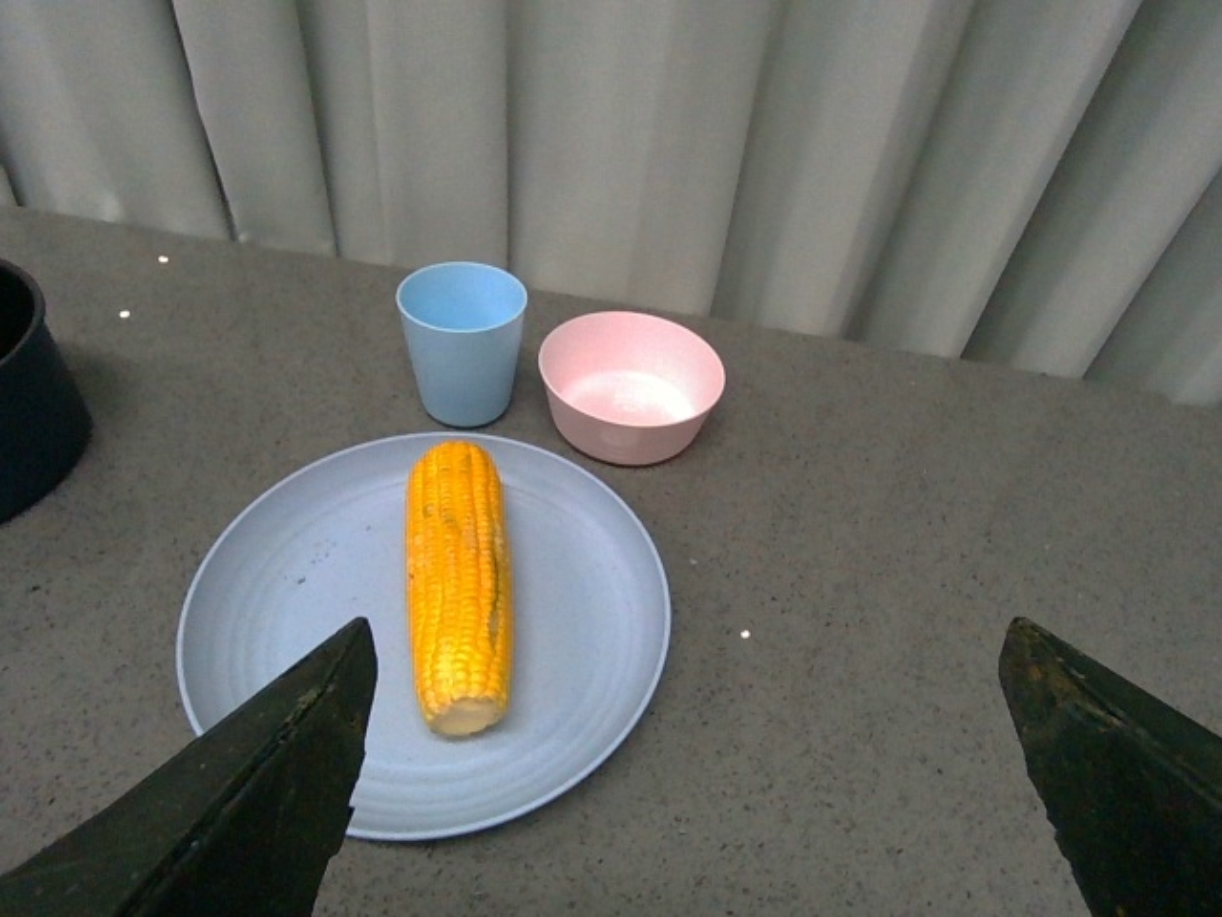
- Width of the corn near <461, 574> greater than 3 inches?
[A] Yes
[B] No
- B
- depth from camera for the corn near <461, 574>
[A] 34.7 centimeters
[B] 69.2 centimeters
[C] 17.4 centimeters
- A
